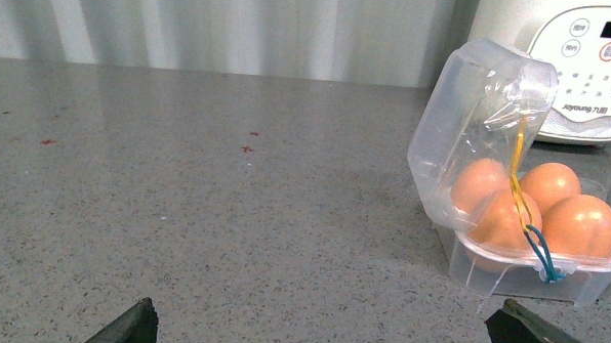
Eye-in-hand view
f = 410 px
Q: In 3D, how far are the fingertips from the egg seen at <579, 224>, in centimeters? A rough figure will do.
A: approx. 21 cm
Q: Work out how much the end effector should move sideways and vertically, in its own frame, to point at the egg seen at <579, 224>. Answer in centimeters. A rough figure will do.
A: 16 cm to the right; 5 cm down
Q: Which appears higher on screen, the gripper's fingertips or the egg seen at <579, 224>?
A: the egg seen at <579, 224>
